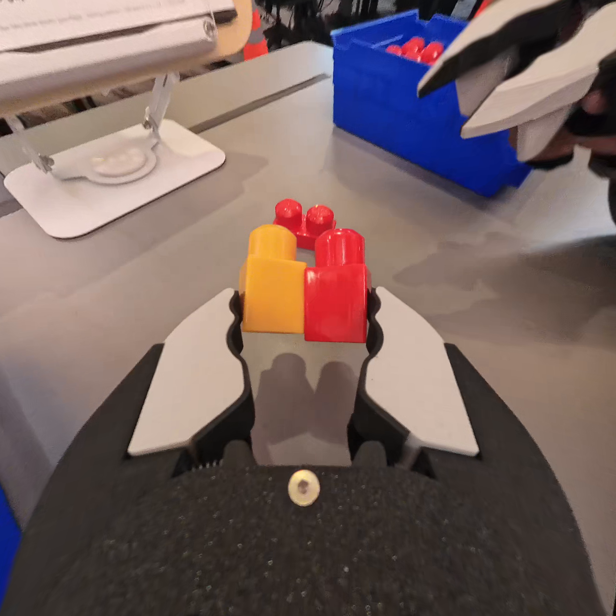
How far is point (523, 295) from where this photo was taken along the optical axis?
0.253 m

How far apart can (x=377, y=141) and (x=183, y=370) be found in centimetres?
42.9

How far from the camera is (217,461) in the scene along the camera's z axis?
0.225ft

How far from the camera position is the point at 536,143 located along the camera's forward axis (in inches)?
6.41

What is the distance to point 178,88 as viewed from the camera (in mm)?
468

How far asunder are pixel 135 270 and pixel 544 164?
1.257 ft

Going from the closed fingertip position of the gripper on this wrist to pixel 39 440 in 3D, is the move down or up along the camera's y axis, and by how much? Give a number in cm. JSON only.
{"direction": "down", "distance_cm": 9.8}

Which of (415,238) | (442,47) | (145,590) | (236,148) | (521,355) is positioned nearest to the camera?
(145,590)

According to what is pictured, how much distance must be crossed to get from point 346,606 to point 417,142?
0.427 m

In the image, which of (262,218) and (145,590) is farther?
(262,218)

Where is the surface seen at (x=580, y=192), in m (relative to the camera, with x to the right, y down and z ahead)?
(0.365, -0.154, 0.346)

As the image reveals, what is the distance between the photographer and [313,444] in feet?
0.588

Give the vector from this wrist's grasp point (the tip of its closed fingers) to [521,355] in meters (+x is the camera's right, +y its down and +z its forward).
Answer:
(0.183, 0.050, 0.077)

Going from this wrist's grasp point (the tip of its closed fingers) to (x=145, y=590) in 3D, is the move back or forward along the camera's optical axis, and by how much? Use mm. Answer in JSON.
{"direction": "back", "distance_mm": 105}

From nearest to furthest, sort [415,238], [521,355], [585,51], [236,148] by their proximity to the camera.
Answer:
[585,51] < [521,355] < [415,238] < [236,148]

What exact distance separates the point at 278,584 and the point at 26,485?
0.222 metres

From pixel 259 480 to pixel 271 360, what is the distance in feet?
0.530

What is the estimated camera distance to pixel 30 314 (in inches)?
8.78

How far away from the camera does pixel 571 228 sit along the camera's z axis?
1.011 feet

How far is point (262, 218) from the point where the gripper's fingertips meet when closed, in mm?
187

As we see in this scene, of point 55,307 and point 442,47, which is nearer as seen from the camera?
point 55,307

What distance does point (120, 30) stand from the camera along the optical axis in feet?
0.662

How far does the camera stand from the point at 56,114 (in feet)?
5.946

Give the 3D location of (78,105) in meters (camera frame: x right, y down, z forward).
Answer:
(-1.544, -1.361, 1.739)

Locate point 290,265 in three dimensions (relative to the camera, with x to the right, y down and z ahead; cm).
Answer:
(-0.9, -2.2, 13.0)

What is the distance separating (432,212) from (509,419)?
12.00 inches

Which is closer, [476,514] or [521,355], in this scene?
[476,514]
